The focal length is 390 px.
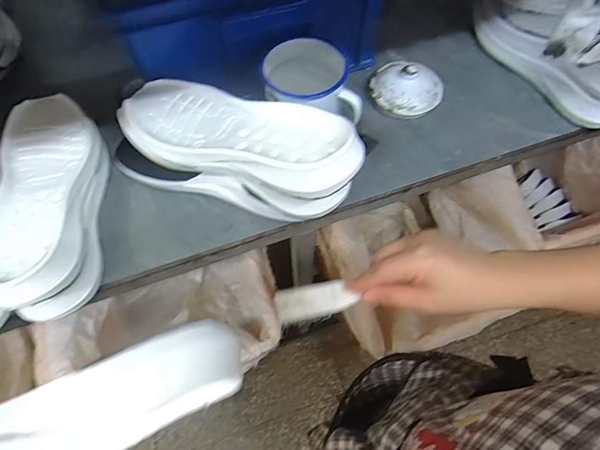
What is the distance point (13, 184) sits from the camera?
456 mm

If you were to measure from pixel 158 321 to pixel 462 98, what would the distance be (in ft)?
3.124

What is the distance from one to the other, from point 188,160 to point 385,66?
344 mm

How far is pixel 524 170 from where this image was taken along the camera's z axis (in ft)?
4.575

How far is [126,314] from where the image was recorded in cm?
105.6

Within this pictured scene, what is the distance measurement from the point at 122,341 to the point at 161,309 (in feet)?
0.430

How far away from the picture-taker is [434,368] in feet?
1.520

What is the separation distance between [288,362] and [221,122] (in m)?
1.051

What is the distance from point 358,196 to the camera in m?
0.494

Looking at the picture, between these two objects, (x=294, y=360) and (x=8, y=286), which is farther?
(x=294, y=360)

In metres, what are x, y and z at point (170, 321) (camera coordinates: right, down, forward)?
(-0.371, 0.276, 1.121)

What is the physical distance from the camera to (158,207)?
0.490 m

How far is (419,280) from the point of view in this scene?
32.4 cm

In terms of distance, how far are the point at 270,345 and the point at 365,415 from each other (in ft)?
1.040

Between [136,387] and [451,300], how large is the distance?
244 mm

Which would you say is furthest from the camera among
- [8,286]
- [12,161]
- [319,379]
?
[319,379]

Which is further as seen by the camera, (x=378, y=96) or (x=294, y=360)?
(x=294, y=360)

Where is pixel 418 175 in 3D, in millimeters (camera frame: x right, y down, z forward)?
(157, -66, 510)

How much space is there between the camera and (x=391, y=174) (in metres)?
0.509

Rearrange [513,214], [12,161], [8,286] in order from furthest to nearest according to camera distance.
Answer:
[513,214]
[12,161]
[8,286]

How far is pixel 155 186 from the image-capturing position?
1.623 ft

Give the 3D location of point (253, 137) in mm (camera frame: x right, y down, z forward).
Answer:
(-48, -91, 407)

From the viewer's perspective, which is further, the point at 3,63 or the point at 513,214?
the point at 513,214
